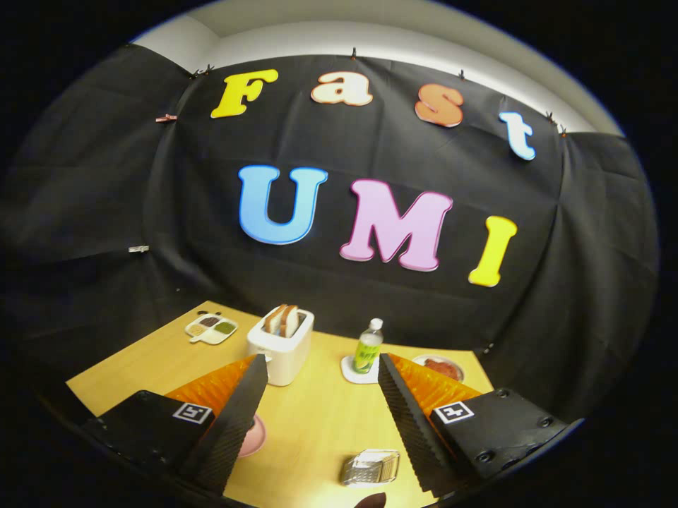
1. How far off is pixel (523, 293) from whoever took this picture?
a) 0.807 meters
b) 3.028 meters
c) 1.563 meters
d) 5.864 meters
a)
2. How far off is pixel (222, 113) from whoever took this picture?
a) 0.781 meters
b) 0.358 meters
a)
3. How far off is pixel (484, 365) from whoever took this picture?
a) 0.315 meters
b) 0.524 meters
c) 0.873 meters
c)
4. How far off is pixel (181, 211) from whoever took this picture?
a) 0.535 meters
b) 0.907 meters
b)
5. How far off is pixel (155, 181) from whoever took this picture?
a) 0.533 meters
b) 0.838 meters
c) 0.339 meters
b)
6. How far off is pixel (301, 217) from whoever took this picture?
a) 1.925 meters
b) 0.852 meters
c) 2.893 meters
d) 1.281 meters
b)
